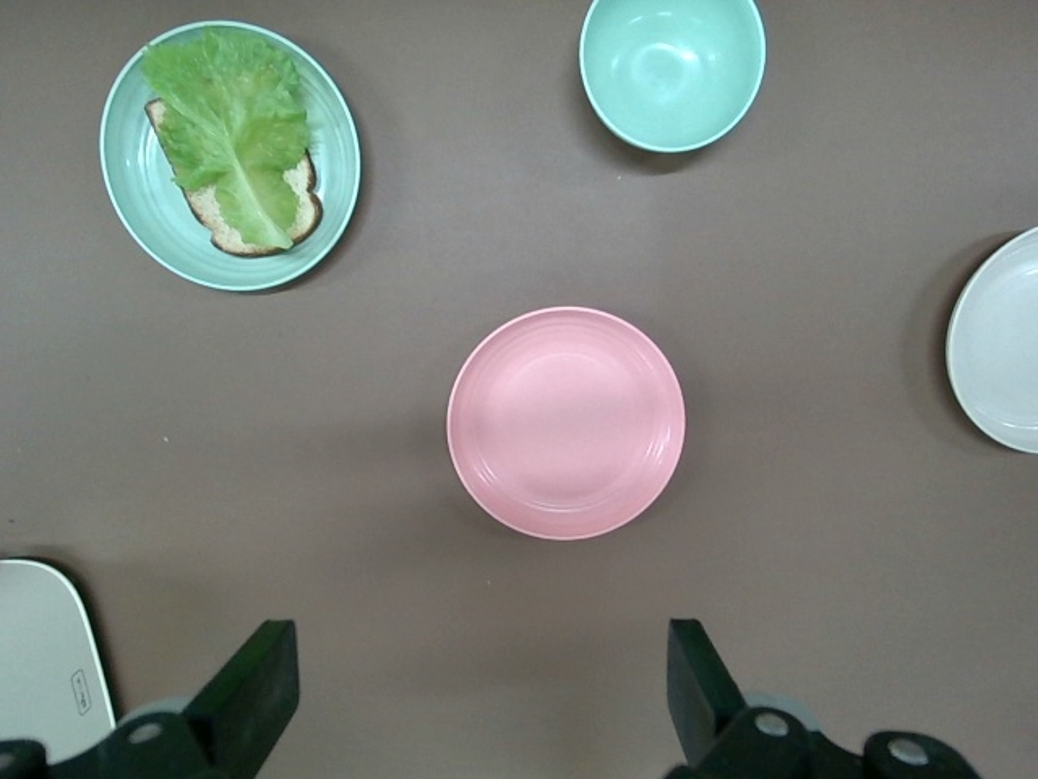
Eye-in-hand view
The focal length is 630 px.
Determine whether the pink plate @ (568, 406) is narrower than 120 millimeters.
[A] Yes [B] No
[B] No
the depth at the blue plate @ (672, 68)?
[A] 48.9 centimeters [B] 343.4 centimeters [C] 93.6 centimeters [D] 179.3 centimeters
[A] 48.9 centimeters
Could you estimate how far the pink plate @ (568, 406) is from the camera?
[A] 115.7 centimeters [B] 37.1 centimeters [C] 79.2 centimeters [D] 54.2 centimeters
[D] 54.2 centimeters
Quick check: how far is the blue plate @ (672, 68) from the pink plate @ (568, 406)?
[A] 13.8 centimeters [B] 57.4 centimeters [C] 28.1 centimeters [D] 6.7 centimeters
[C] 28.1 centimeters
